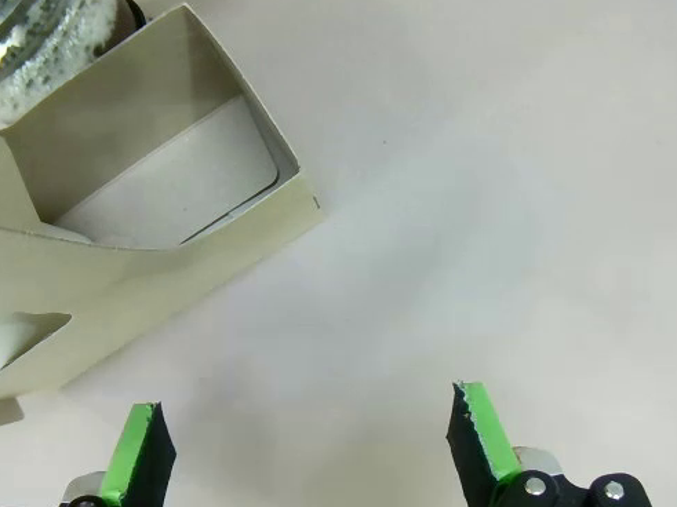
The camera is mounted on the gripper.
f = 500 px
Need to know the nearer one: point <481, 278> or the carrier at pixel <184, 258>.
carrier at pixel <184, 258>
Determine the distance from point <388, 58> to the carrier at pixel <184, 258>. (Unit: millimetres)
153
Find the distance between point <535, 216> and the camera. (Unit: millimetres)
239
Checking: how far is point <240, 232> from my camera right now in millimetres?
193
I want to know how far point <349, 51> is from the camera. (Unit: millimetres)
255
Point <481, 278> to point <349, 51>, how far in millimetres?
137
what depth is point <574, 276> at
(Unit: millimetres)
234
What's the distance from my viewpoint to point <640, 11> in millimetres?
251
